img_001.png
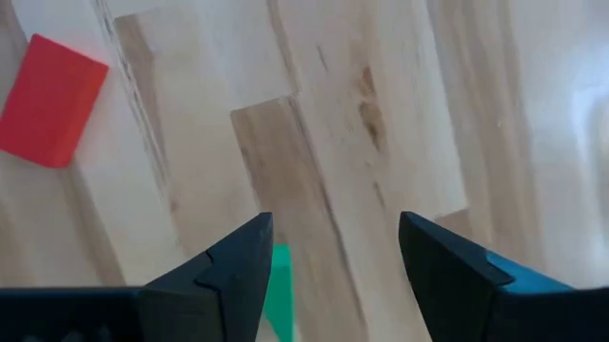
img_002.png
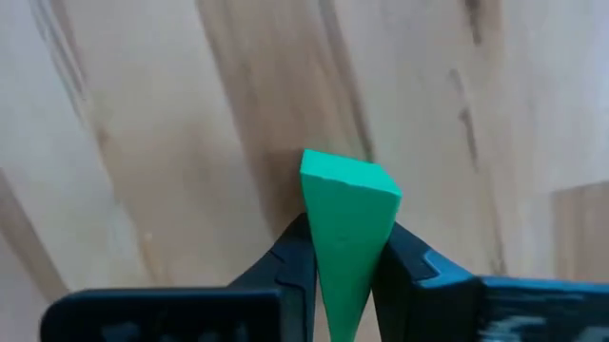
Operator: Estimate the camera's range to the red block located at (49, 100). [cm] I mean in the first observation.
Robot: Estimated at 15.0 centimetres.
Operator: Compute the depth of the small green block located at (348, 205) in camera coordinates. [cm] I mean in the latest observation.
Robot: It's 7.7 centimetres away.
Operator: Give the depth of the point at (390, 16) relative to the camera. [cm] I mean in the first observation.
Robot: I'd estimate 18.6 centimetres.
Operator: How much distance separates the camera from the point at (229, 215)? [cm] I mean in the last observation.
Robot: I'd estimate 11.4 centimetres.
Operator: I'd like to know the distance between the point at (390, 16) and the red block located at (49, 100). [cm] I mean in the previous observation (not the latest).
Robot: My estimate is 19.0 centimetres.
